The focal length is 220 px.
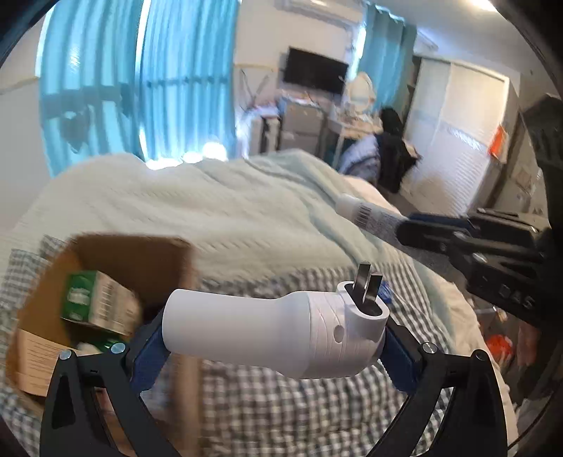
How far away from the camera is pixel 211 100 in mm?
1872

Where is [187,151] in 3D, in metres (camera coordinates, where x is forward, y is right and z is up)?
(2.186, -0.986, 1.019)

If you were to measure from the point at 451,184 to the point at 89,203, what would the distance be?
9.509ft

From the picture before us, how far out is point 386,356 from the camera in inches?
3.05

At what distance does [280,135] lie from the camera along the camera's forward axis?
1.913m

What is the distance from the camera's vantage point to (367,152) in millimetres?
1658

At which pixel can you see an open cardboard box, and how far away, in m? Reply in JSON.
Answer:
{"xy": [116, 253], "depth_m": 0.266}

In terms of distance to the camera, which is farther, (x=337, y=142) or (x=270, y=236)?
(x=337, y=142)

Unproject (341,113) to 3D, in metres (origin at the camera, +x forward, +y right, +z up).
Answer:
(2.045, 0.764, 1.434)

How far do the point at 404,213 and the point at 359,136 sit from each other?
978mm

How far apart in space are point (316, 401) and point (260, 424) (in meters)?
0.087

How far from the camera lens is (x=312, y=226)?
551 millimetres

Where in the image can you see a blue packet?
[385,294]

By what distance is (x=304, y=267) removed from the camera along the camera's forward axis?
0.427 m

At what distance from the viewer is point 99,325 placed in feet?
0.652

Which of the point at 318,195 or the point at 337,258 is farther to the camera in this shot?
the point at 318,195

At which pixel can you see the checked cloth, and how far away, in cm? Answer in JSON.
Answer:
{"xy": [282, 408], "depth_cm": 23.2}

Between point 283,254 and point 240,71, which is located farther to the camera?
point 240,71

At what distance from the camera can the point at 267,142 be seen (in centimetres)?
190.7

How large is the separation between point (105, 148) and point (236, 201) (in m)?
1.292
